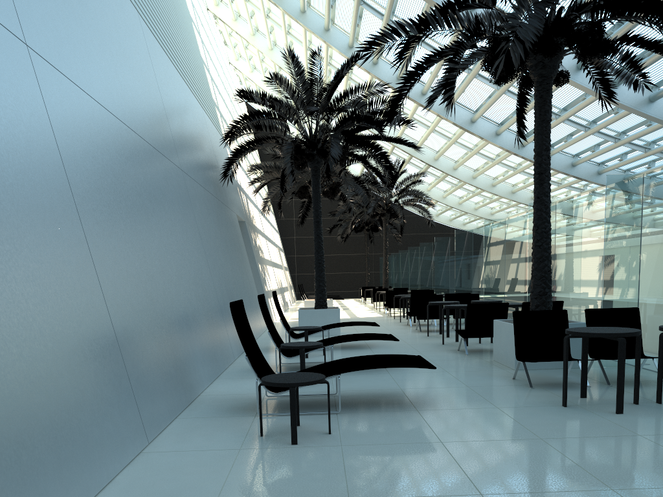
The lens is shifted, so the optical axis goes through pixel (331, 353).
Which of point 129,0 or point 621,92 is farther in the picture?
point 621,92

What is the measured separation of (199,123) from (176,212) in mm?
5669

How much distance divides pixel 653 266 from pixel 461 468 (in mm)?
5234

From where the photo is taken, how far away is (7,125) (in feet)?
12.2

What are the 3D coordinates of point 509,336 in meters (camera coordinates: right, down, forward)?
(2.57, -0.25, 8.16)

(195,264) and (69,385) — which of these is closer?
(69,385)

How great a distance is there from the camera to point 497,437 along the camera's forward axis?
4700 millimetres

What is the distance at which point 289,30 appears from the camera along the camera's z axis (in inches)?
855

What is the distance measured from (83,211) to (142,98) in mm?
3987

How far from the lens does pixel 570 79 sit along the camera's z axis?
1330 centimetres

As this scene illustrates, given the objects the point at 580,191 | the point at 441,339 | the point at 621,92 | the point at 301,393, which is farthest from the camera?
the point at 580,191

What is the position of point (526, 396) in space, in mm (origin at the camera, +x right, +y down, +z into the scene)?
(2164, 475, 6256)

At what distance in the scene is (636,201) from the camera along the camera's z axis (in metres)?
7.70

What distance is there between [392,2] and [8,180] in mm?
14201

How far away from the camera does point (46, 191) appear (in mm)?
4047

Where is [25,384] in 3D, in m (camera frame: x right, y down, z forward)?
(-1.71, 0.17, 3.16)

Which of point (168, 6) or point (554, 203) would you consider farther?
point (168, 6)

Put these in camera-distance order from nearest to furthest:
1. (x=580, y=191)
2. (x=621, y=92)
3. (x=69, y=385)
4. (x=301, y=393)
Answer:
1. (x=69, y=385)
2. (x=301, y=393)
3. (x=621, y=92)
4. (x=580, y=191)

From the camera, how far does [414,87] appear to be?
62.4 ft

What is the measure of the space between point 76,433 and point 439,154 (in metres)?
23.5

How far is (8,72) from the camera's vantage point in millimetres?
3932

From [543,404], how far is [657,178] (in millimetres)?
3775

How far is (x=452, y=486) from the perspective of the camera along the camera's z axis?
3.63m
